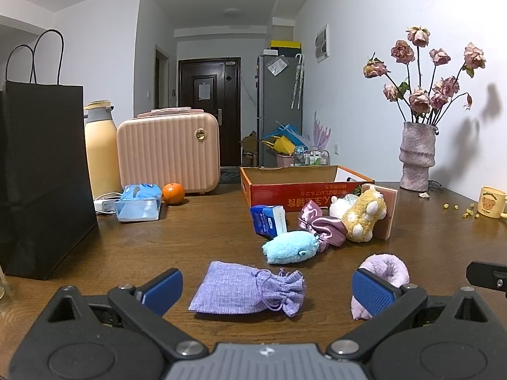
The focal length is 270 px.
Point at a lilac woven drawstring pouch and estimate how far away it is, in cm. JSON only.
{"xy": [247, 291], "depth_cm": 29.2}
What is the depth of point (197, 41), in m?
4.235
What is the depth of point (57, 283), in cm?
31.7
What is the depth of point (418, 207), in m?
0.678
